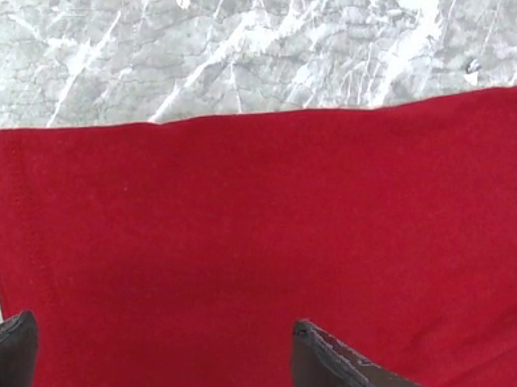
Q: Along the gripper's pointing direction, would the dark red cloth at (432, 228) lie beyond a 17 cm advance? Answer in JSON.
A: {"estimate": false}
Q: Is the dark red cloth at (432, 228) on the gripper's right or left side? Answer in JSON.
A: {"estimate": "right"}
